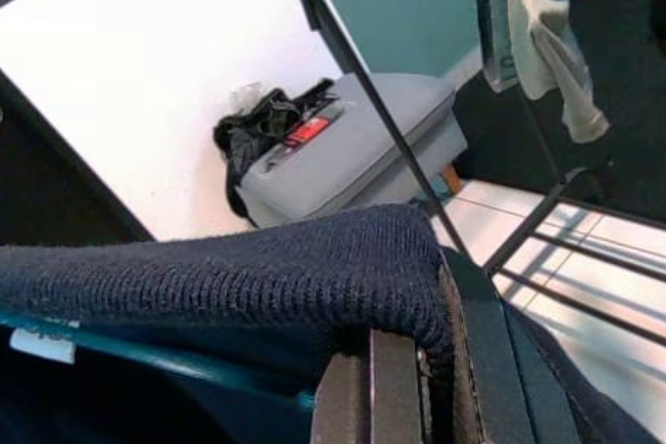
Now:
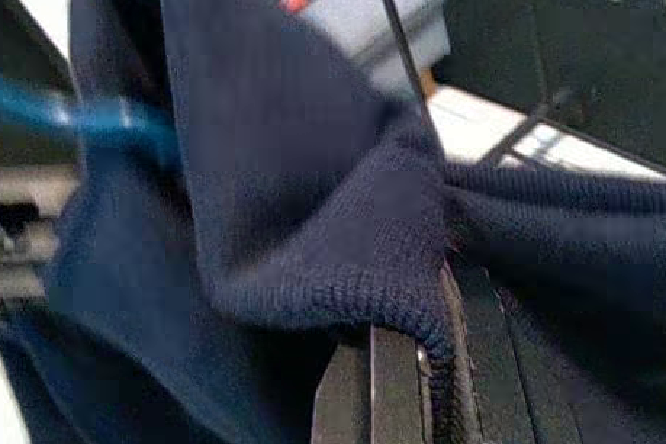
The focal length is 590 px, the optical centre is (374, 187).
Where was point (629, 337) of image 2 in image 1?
hidden
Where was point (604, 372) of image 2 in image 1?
hidden
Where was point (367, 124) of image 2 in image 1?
hidden
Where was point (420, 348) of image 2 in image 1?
on the gripper
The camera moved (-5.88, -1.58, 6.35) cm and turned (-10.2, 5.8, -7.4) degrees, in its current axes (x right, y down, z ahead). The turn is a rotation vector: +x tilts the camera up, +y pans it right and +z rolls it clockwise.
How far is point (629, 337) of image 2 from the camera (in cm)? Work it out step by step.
Same point in image 1: hidden, so can't triangulate
Estimated depth ≈ 10.7 cm
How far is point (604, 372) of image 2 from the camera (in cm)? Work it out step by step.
Same point in image 1: hidden, so can't triangulate
Estimated depth ≈ 11.0 cm
